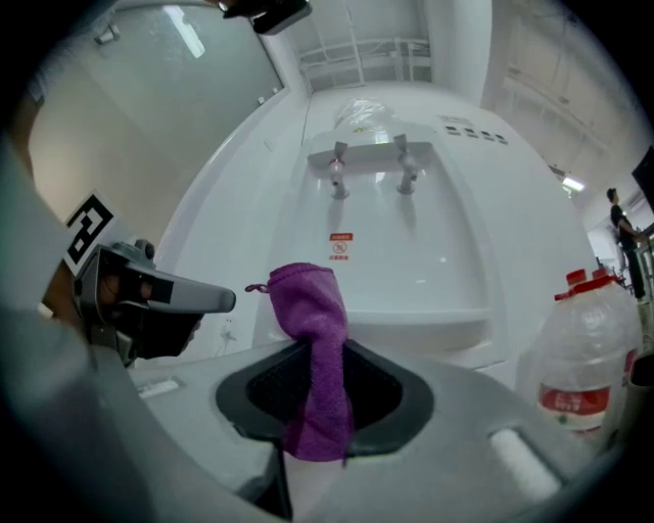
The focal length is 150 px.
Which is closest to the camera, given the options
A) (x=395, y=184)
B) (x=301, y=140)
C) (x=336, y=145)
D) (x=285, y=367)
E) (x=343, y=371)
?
(x=285, y=367)

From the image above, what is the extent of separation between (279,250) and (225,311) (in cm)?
10.4

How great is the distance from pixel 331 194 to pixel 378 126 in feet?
0.669

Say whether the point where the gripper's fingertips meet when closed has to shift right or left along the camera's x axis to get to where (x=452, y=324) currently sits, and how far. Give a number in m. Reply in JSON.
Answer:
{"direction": "right", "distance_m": 0.104}

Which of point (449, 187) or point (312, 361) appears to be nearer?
point (312, 361)

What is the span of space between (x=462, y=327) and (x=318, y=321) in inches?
4.63

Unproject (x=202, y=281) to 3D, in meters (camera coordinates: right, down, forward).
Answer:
(-0.463, 0.077, 0.469)

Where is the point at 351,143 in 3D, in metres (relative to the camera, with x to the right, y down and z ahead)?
(0.043, -0.228, 0.255)

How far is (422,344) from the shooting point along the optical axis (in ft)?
0.351

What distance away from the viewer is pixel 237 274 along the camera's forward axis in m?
0.562

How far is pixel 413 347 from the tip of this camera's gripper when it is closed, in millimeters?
81

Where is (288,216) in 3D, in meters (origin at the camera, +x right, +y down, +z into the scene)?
(-0.062, -0.069, 0.228)

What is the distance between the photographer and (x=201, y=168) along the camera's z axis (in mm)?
474

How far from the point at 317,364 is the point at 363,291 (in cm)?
11.1

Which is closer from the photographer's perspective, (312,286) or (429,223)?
(312,286)

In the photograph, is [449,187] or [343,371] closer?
[343,371]

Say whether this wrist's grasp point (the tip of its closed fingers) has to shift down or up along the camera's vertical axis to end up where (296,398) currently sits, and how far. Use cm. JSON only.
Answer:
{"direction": "down", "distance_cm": 3.4}

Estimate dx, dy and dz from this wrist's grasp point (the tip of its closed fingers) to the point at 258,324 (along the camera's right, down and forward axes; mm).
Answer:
(-80, 25, 64)

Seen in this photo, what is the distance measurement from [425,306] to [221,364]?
0.190 metres

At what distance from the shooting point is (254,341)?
16.4cm

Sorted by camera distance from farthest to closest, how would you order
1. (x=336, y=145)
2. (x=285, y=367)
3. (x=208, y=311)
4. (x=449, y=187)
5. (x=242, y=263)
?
(x=242, y=263)
(x=336, y=145)
(x=449, y=187)
(x=208, y=311)
(x=285, y=367)

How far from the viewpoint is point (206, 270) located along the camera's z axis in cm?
49.0

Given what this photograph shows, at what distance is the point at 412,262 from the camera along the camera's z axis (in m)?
0.180

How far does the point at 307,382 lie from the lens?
0.292 feet

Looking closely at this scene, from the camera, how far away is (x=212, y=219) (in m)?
0.517

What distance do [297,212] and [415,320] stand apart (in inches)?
8.30

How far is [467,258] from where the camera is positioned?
0.150m
